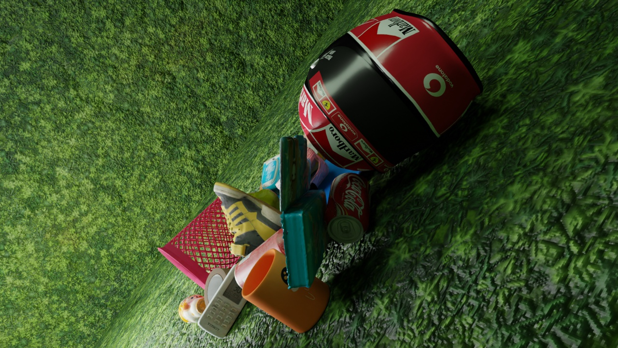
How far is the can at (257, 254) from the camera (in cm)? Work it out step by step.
Edges: (235, 279), (283, 240)
Real span parallel to the image plane ≈ 11.2 cm
Apparent span = √((283 - 235)² + (279 - 240)²) = 62 px
Focal length ≈ 440 px
Distance = focal length · real span / apparent span = 440 · 11.2 / 62 = 79.5 cm
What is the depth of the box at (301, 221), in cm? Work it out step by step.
Edges: (300, 135), (305, 287)
Real span parallel to the image plane ≈ 21.1 cm
Apparent span = √((305 - 300)² + (287 - 135)²) = 152 px
Distance = focal length · real span / apparent span = 440 · 21.1 / 152 = 61.1 cm
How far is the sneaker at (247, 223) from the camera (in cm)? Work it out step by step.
Edges: (238, 189), (238, 256)
Real span parallel to the image plane ≈ 14.3 cm
Apparent span = 256 - 189 = 67 px
Distance = focal length · real span / apparent span = 440 · 14.3 / 67 = 93.9 cm
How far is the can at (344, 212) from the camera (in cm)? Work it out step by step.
Edges: (347, 172), (347, 243)
Real span parallel to the image plane ≈ 10.5 cm
Apparent span = 243 - 172 = 71 px
Distance = focal length · real span / apparent span = 440 · 10.5 / 71 = 65.1 cm
